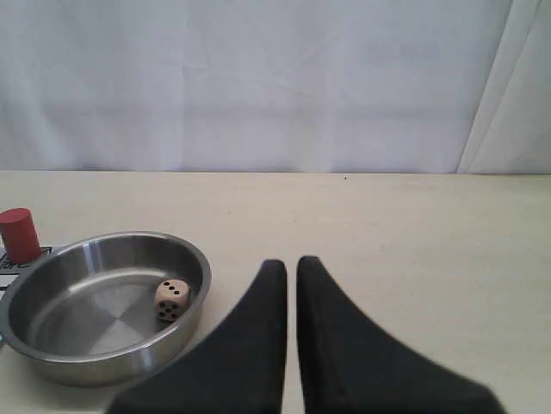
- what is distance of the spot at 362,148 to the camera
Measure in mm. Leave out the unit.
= 721
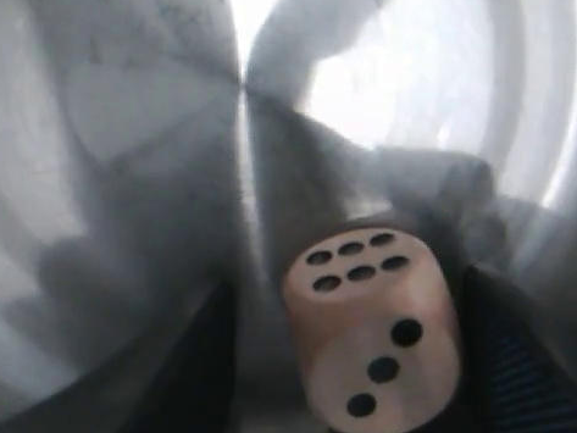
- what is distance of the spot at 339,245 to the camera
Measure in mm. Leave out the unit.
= 122
